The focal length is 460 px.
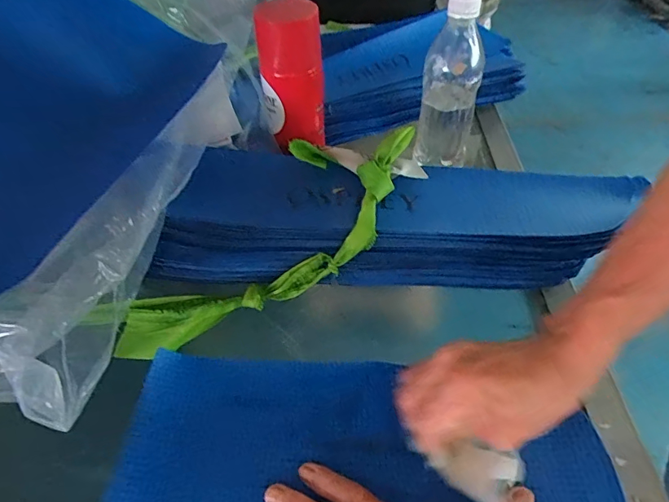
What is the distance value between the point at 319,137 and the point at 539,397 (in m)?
0.342

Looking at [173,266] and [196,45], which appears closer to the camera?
[173,266]

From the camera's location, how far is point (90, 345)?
32.5 centimetres

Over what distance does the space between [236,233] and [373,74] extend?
0.383 meters

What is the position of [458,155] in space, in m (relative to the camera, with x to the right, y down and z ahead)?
(0.142, -0.110, 0.525)

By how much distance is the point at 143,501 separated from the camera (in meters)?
0.322

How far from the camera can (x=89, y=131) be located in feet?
2.206

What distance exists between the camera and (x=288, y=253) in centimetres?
42.6

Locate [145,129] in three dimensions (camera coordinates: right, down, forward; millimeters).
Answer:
(-287, -184, 695)

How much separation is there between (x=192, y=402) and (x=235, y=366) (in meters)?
0.044

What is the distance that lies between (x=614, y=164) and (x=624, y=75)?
1.448 feet

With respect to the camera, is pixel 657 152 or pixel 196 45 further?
pixel 657 152

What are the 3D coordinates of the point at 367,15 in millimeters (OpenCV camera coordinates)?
(57, -404, 788)

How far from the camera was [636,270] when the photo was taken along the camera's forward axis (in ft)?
0.969

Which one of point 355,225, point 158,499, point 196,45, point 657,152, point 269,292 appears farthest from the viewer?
point 657,152

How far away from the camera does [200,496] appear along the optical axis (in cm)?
32.8

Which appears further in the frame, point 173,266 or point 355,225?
point 173,266

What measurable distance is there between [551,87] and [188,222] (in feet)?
6.088

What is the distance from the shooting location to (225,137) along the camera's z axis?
565 millimetres

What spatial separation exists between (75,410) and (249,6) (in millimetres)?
519

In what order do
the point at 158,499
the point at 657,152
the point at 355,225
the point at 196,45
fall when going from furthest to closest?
the point at 657,152 → the point at 196,45 → the point at 355,225 → the point at 158,499

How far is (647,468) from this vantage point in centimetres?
33.8

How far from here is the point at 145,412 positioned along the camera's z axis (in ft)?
1.184
